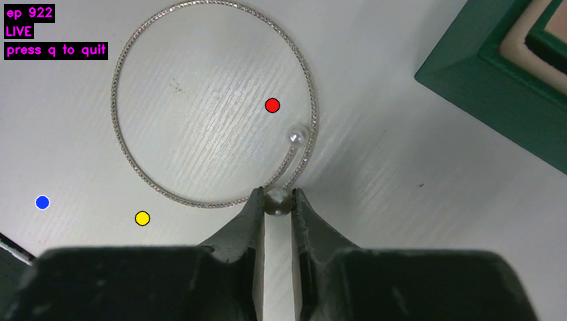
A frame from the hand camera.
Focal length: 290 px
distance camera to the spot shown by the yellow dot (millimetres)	167
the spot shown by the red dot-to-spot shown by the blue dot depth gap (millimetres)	27
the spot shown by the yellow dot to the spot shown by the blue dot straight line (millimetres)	66
